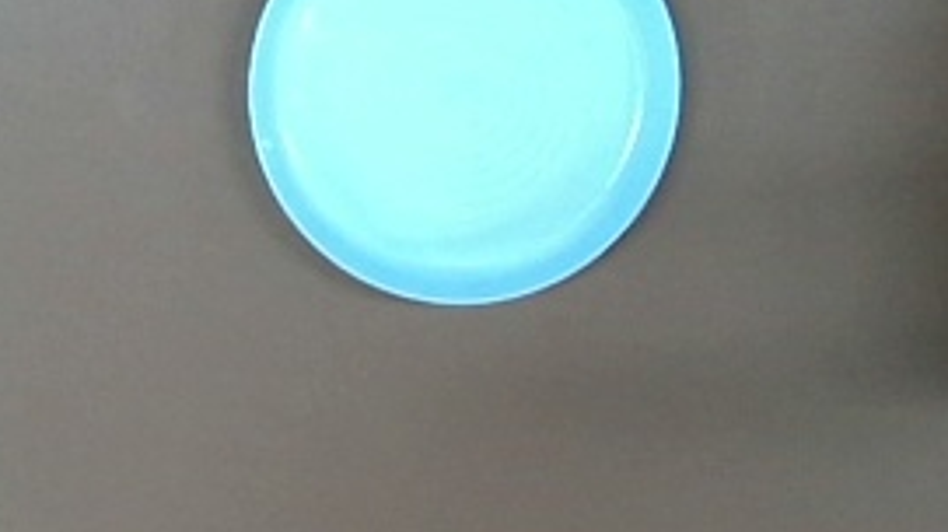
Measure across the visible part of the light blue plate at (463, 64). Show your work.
Physical span ≈ 18.7 cm
Edge pixels: (250, 87), (680, 87)
Span in pixels = 680 − 250 = 430 px
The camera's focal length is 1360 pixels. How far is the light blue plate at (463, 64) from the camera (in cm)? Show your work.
Depth = focal length × physical span / span in pixels = 1360 × 18.7 / 430 = 59.1 cm
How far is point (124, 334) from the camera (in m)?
0.628
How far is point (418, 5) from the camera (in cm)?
59.3
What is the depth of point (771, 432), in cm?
62.6
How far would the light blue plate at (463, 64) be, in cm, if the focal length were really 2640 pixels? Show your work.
Depth = focal length × physical span / span in pixels = 2640 × 18.7 / 430 = 114.8 cm
